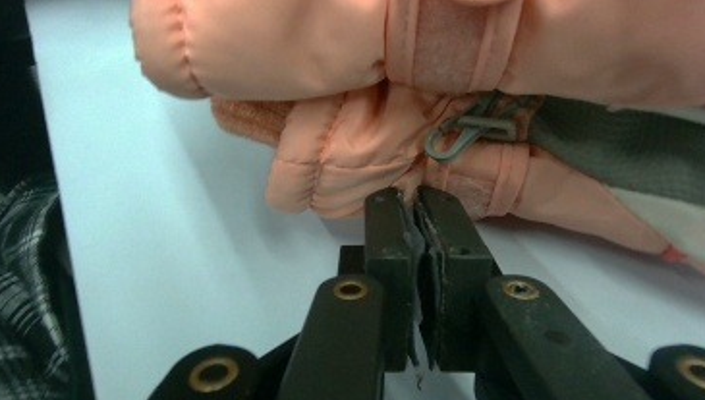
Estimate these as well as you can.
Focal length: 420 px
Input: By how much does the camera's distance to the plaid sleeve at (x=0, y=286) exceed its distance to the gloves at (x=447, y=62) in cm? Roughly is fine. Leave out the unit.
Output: 15
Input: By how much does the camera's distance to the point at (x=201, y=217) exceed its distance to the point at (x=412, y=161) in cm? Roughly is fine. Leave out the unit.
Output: 5
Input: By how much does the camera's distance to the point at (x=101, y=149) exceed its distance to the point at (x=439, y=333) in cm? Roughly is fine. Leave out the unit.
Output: 9
